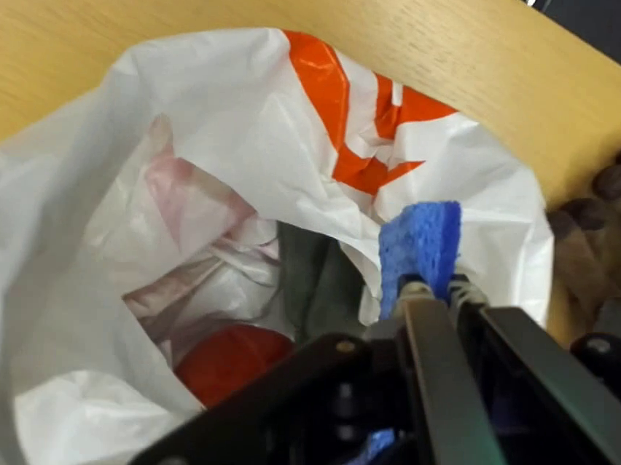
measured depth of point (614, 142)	0.37 metres
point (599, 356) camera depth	0.11 metres
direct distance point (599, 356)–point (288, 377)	0.07 metres
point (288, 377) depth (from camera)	0.11 metres
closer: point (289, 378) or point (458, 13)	point (289, 378)
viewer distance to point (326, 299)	0.34 metres
